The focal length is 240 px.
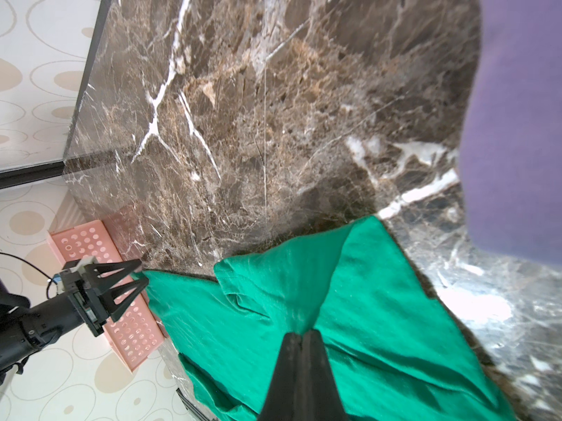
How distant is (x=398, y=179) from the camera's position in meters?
0.108

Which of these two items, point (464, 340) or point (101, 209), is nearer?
point (464, 340)

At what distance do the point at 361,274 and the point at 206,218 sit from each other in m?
0.165

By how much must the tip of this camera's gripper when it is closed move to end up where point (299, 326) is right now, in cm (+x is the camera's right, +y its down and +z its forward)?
(-0.1, -0.5, 0.3)

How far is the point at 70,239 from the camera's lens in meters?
0.517

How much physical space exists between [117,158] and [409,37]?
1.238ft

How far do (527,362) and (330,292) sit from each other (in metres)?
0.102

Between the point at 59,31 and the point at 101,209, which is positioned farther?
the point at 101,209

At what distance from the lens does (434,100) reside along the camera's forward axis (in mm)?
88

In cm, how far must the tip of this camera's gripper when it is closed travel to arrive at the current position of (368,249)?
6.1

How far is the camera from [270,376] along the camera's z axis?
0.283 m

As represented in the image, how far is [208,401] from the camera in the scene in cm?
49.3

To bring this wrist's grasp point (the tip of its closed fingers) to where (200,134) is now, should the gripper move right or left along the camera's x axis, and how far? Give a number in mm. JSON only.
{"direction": "left", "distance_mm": 74}

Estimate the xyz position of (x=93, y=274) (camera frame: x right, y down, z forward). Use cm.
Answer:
(-30.4, 9.8, 41.7)

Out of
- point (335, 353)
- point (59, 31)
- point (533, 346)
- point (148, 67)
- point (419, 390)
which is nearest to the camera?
point (533, 346)

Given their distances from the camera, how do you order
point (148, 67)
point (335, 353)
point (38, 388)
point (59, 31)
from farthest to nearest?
1. point (38, 388)
2. point (59, 31)
3. point (148, 67)
4. point (335, 353)

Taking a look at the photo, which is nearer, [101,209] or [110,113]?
[110,113]

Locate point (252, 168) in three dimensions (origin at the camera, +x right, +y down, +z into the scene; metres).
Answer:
(-0.019, -0.028, 0.173)

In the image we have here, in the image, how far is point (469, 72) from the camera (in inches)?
3.07

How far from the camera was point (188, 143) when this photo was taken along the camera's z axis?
0.708 feet

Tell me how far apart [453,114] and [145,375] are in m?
0.988

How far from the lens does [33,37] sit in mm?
286

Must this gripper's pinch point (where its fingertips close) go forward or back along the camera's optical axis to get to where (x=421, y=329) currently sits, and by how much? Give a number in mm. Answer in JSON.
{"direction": "forward", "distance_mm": 29}

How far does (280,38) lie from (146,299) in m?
0.609

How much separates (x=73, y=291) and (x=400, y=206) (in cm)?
46.8

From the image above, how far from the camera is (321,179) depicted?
0.137m

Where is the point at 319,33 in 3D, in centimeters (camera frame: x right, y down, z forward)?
(1.8, -7.7, 10.8)
